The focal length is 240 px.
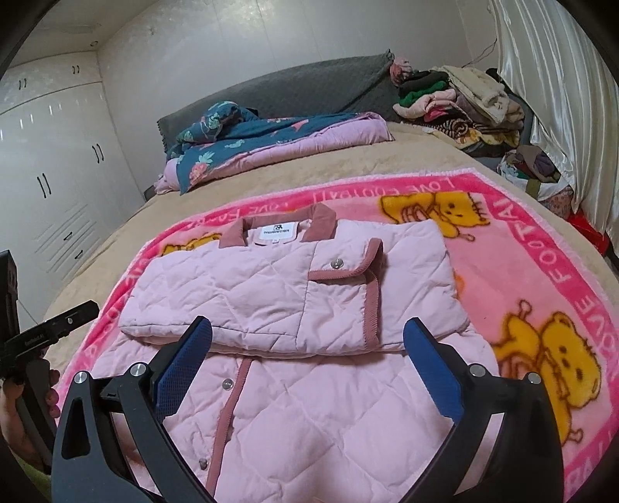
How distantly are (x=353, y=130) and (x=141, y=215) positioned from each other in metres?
1.259

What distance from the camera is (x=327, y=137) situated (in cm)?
106.9

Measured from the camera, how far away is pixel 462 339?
187 mm

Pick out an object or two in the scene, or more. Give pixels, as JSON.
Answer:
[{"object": "bed", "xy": [329, 178]}, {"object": "pink blanket", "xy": [522, 271]}]

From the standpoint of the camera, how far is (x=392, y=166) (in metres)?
0.736

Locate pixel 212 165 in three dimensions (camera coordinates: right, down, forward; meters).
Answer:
(-0.509, -0.465, 1.132)

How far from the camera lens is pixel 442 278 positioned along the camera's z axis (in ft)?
0.788

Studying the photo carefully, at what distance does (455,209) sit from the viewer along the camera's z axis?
1.366ft

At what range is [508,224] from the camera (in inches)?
13.02

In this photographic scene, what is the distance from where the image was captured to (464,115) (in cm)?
106.4

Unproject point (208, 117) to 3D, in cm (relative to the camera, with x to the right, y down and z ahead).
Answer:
(-61.2, -83.4, 120.0)

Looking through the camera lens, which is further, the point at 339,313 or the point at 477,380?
the point at 339,313

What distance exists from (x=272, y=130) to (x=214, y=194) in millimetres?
550

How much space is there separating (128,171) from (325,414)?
3042 mm

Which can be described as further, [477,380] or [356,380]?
[356,380]

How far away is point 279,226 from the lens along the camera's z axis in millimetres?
473

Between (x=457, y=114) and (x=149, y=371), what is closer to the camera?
(x=149, y=371)

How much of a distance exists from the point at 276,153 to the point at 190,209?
490mm
